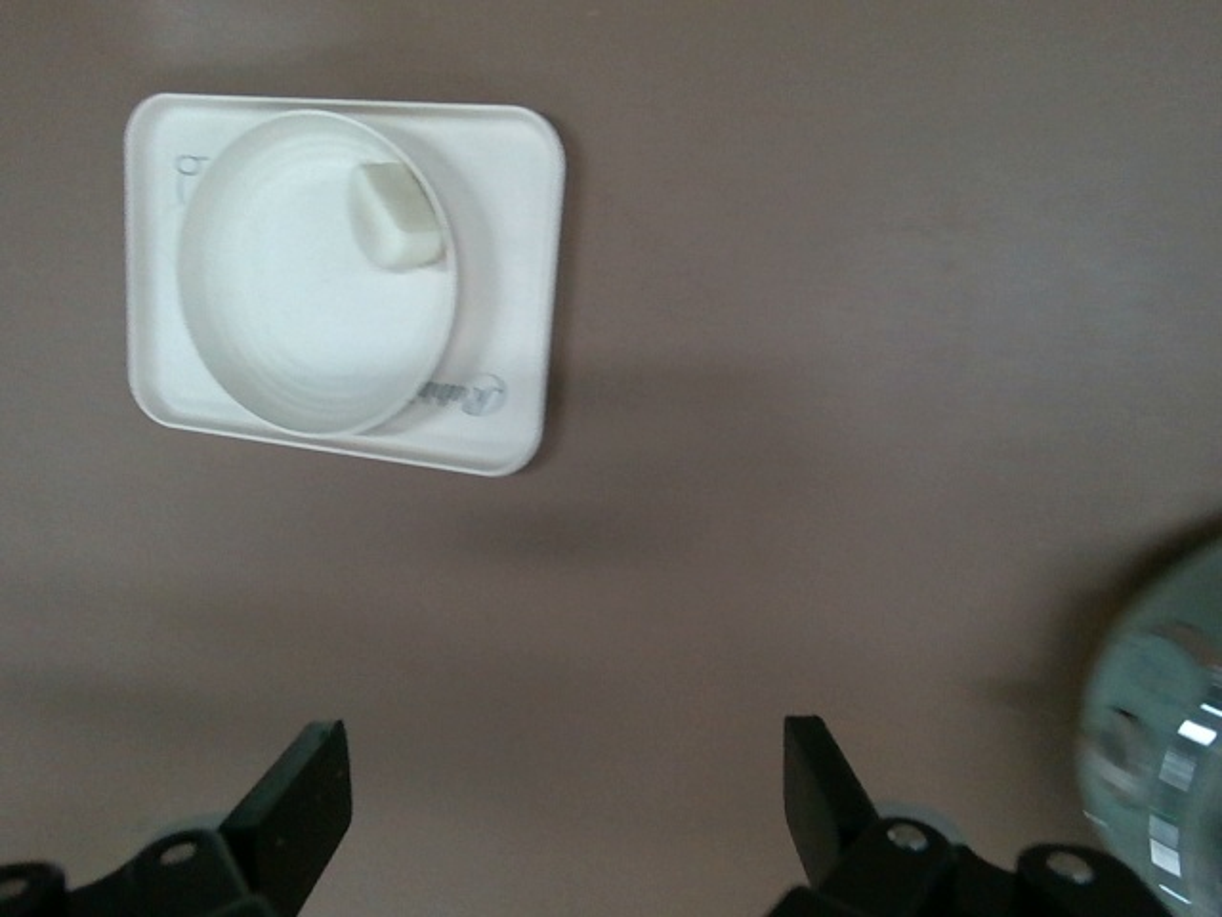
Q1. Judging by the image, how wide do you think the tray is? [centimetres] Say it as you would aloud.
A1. twenty-two centimetres

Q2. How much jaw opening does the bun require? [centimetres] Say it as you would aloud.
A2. five centimetres

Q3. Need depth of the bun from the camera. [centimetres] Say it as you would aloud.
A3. forty-four centimetres

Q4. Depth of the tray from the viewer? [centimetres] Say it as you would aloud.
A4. forty-five centimetres

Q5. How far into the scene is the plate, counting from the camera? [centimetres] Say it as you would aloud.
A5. forty-nine centimetres

